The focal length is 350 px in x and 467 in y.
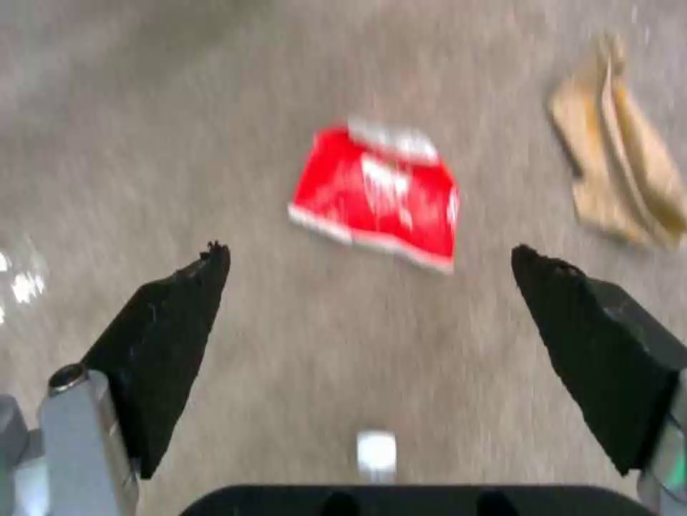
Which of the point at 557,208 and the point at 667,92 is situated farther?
the point at 667,92

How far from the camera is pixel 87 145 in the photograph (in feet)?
1.096

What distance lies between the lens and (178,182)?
33.8 centimetres

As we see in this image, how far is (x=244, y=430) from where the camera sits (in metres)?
0.290

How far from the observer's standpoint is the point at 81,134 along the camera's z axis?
0.336 meters

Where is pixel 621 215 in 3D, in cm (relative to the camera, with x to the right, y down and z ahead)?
(29.8, -3.7, 37.1)

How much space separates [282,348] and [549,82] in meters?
0.411

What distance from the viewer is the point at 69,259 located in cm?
30.5

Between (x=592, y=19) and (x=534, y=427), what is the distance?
1.429 feet

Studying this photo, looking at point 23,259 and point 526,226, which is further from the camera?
point 526,226

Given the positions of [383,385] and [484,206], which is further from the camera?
[484,206]

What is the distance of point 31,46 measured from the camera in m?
0.352

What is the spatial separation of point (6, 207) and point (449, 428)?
42.4 cm

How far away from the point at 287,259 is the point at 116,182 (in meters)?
0.172

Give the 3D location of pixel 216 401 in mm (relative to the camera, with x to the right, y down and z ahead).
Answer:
(-108, 89, 293)

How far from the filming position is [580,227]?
389 mm

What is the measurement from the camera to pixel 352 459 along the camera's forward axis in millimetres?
295
